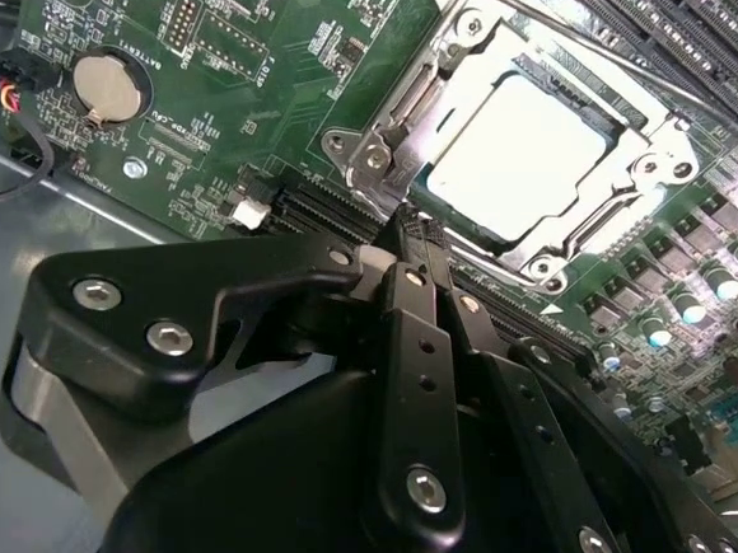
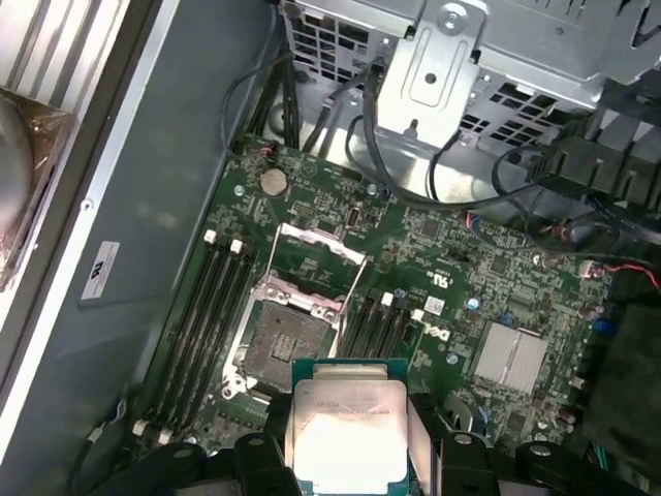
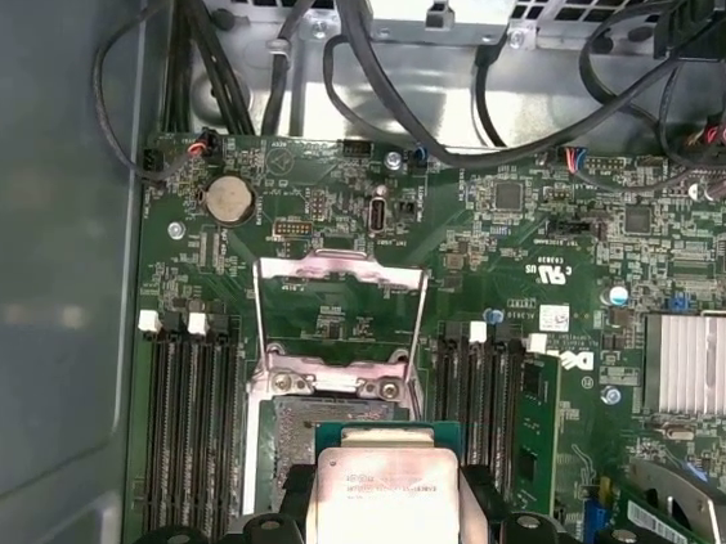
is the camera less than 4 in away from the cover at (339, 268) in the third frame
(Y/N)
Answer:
N.
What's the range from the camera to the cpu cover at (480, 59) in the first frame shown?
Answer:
5.3 in.
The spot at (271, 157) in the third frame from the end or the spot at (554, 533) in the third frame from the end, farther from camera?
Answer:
The spot at (271, 157) in the third frame from the end.
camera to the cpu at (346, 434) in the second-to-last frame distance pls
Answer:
6.1 in.
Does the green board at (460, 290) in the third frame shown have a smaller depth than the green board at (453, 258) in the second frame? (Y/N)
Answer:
Y.
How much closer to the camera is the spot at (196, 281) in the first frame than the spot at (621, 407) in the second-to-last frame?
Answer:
6.7 in.
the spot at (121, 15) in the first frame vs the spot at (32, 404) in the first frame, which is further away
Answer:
The spot at (121, 15) in the first frame.
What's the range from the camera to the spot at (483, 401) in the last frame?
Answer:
8.6 in.
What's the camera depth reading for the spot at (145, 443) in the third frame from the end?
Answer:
2.6 in.
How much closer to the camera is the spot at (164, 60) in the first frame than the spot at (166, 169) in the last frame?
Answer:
2.5 in.
